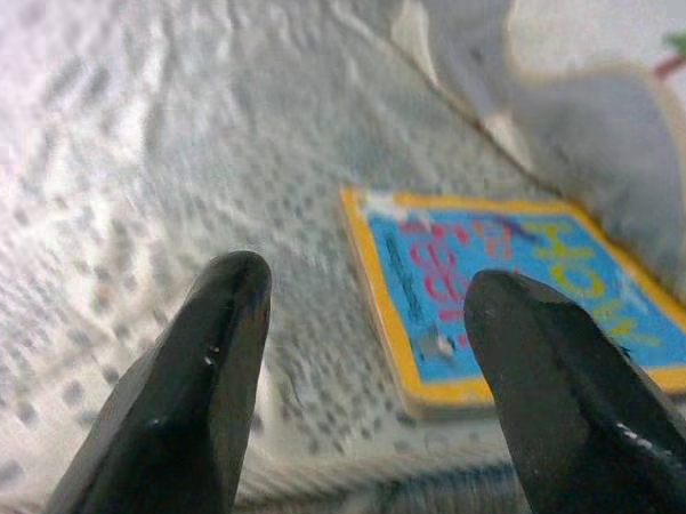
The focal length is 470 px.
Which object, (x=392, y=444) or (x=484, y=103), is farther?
(x=484, y=103)

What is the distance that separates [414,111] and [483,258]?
241 mm

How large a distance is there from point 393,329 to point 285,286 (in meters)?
0.060

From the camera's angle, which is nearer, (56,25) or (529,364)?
(529,364)

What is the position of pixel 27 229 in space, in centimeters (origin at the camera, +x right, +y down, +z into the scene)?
(-16.7, -1.5, 24.6)

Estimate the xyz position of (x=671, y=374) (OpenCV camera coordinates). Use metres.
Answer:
(0.165, 0.059, 0.234)

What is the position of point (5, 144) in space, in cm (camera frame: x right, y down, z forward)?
(-22.1, -7.4, 30.3)

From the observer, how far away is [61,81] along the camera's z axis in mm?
392

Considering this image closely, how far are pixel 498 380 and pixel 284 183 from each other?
0.252 m

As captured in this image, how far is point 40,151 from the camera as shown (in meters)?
0.304

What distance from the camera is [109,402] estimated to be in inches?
2.53

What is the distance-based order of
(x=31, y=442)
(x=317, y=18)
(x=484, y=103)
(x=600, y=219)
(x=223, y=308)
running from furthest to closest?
1. (x=317, y=18)
2. (x=484, y=103)
3. (x=600, y=219)
4. (x=31, y=442)
5. (x=223, y=308)

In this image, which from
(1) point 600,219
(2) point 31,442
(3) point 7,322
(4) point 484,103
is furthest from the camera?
(4) point 484,103

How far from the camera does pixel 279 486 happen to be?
16.5cm

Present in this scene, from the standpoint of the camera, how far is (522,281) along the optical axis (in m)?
0.091

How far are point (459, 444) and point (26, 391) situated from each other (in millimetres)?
170

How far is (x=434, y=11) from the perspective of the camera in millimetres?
514

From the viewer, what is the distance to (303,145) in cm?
36.9

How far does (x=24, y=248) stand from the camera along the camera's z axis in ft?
0.768

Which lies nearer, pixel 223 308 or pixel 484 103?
pixel 223 308

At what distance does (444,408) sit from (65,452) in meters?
0.145

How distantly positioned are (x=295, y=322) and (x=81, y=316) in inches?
3.75

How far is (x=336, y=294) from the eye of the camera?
9.57 inches
